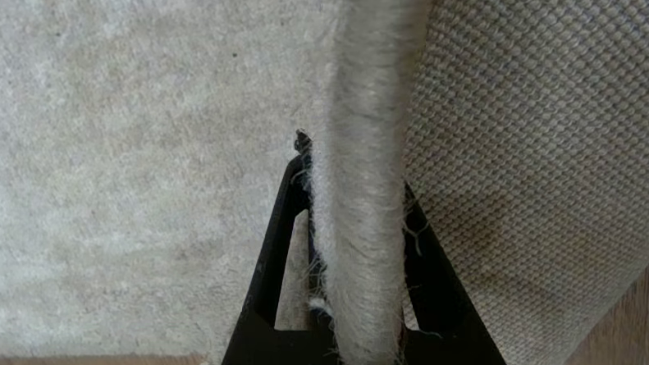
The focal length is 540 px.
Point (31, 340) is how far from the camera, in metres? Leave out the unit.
0.437
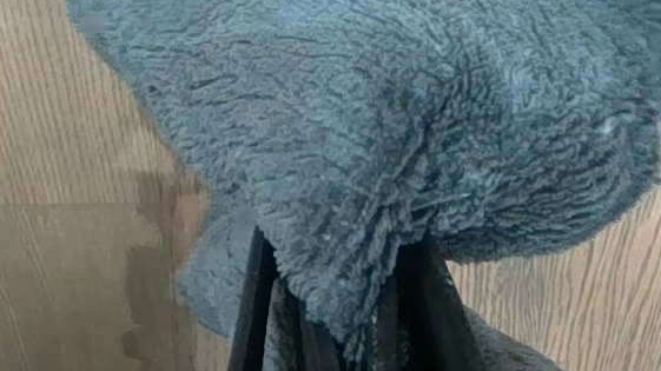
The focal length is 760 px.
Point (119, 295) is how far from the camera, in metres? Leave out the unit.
0.503
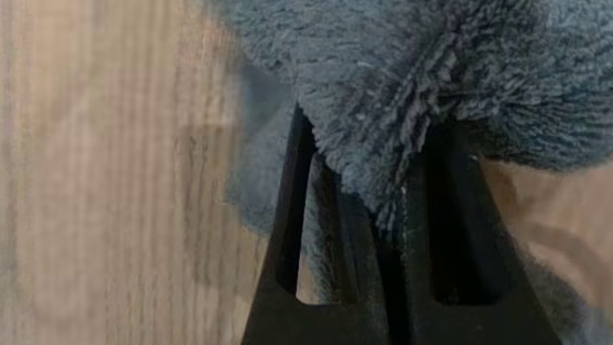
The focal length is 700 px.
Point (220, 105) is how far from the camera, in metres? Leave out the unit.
0.237
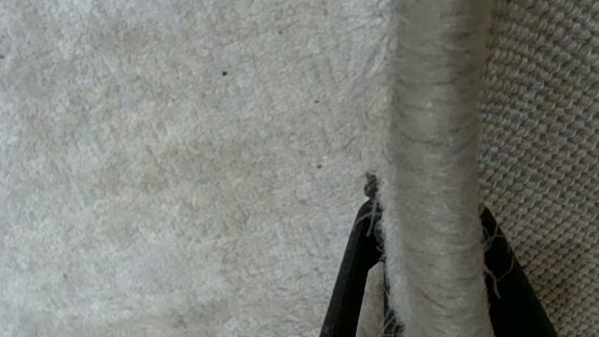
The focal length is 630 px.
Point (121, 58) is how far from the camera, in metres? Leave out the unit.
0.264
